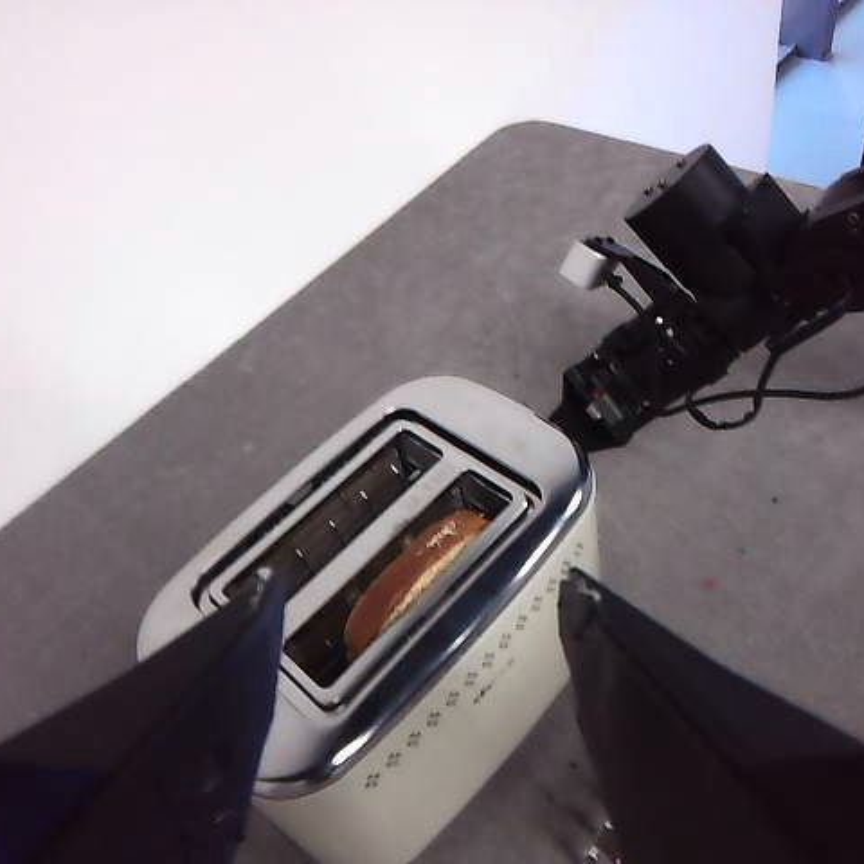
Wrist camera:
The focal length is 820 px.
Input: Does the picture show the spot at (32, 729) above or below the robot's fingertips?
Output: below
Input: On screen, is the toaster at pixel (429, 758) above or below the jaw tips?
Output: below
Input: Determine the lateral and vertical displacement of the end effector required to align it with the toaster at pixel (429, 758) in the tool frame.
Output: 0.2 centimeters right / 23.2 centimeters down
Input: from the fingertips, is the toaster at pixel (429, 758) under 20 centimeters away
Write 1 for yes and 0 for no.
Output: 0
